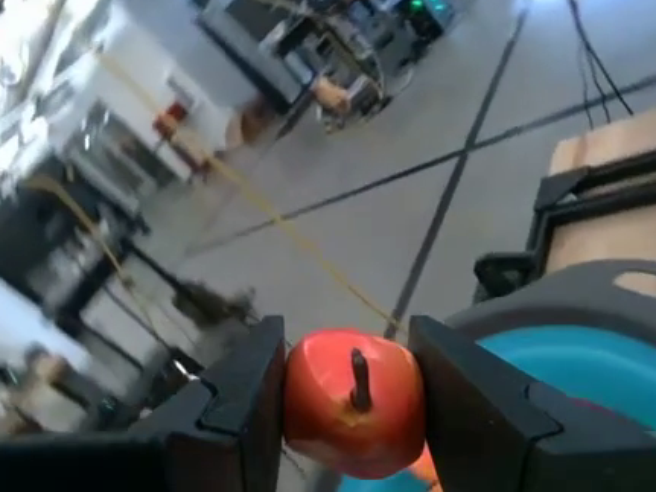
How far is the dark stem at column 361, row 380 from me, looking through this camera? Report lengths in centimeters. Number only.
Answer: 8.5
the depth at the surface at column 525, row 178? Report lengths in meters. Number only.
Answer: 2.269
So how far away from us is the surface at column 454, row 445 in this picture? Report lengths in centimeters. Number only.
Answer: 8.4
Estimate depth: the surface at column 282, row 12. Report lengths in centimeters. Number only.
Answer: 458.6
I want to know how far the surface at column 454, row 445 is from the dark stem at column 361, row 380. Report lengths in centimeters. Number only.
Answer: 1.9
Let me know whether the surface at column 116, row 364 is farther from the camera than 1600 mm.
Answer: Yes.
